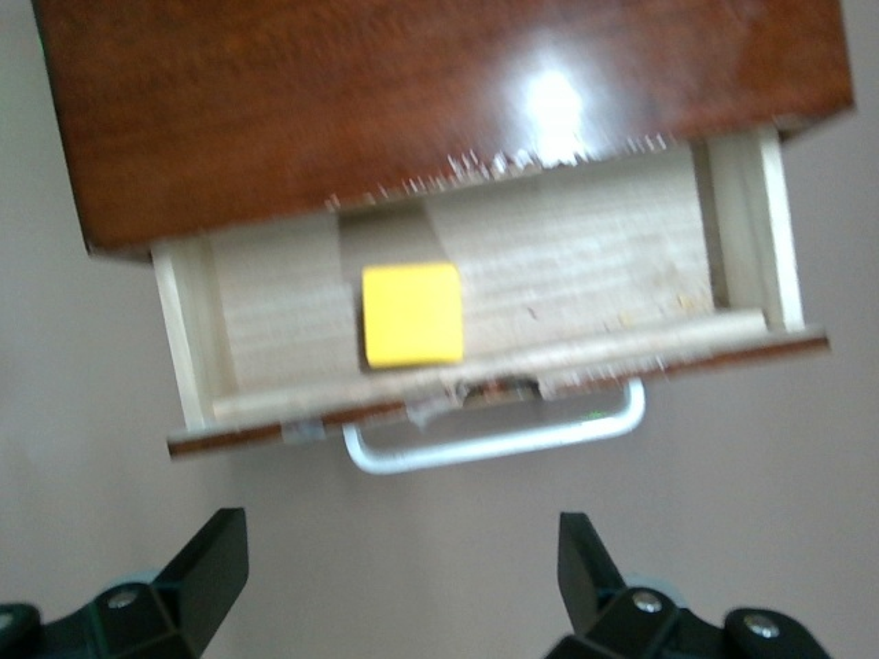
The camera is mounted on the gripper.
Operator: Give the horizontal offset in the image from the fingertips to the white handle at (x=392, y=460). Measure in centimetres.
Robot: Maybe 1.6 centimetres left.
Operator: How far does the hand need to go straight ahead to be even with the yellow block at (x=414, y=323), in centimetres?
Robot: Something like 11.1 centimetres.
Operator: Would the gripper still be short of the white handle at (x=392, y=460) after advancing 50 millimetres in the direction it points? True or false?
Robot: True.
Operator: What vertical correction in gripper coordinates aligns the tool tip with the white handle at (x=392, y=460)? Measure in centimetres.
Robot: The gripper should go 2.6 centimetres down.
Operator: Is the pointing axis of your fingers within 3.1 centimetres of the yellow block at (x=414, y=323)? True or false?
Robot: False.
